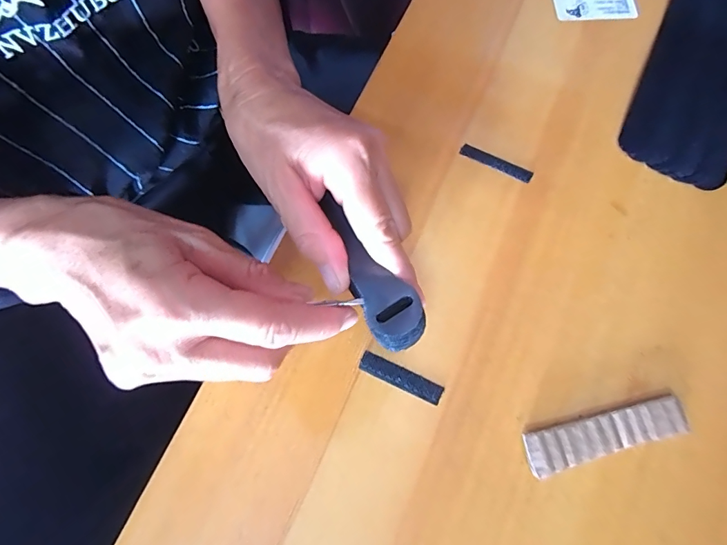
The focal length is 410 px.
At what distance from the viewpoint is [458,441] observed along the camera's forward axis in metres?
0.219

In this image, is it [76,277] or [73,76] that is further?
[73,76]

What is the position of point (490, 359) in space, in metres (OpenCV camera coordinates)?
(0.070, 0.048, 0.228)

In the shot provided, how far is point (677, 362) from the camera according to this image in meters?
0.225

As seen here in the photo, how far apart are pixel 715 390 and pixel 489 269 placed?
0.135m

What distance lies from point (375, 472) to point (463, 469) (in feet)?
0.149

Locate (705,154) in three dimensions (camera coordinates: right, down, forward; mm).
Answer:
(214, -74, 249)

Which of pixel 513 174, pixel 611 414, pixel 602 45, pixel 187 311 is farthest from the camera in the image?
pixel 602 45

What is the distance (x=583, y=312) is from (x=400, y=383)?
111mm

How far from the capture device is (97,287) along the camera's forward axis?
0.170 metres

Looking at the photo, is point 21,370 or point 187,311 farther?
point 21,370

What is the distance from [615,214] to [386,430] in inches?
7.39

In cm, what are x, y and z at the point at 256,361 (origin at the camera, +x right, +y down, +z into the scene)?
(-4.7, 3.9, 18.2)

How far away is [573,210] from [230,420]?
0.232 m

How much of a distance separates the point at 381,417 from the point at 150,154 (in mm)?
228

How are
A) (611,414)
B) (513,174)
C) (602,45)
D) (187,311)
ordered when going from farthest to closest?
1. (602,45)
2. (513,174)
3. (611,414)
4. (187,311)

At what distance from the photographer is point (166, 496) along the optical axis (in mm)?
215

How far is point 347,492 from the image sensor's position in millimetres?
214

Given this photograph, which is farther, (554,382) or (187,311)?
(554,382)

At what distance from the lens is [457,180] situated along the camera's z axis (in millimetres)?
255

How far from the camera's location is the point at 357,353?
22.9 centimetres

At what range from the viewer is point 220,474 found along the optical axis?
215 millimetres

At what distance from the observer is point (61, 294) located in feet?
0.626
